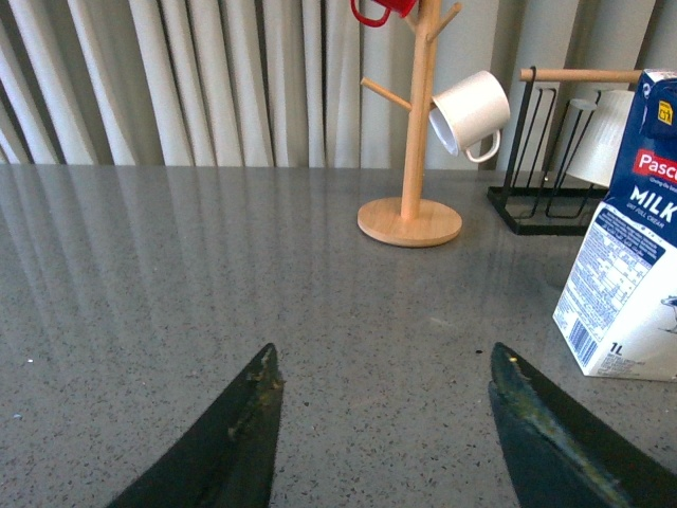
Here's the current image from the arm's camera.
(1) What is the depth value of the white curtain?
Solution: 26.0 inches
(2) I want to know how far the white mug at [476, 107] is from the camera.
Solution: 17.1 inches
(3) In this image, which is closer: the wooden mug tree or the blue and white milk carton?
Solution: the blue and white milk carton
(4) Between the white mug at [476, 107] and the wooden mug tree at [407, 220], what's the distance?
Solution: 5.7 inches
